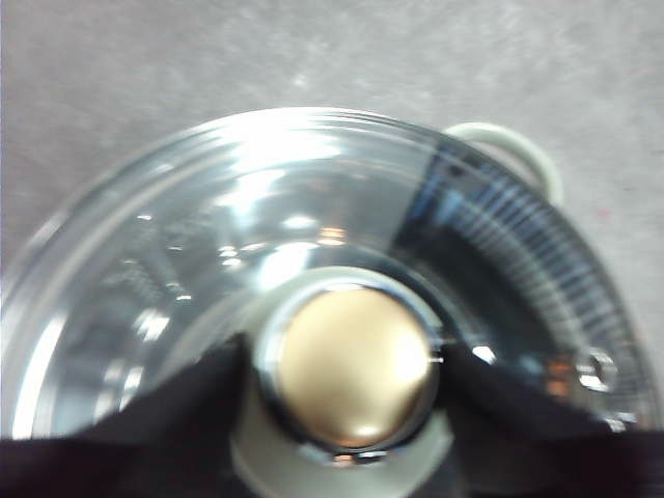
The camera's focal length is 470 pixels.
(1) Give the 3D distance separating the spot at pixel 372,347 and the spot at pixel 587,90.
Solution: 40.6 cm
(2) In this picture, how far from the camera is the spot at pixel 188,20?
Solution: 40.8 cm
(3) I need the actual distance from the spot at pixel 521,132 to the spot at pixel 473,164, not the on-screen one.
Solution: 20.8 cm
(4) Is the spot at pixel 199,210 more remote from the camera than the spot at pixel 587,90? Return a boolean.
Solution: false
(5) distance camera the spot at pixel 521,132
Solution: 39.7 cm
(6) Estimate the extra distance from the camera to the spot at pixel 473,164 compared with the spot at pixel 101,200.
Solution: 3.1 cm
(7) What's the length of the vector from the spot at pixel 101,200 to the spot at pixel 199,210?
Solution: 4.0 cm
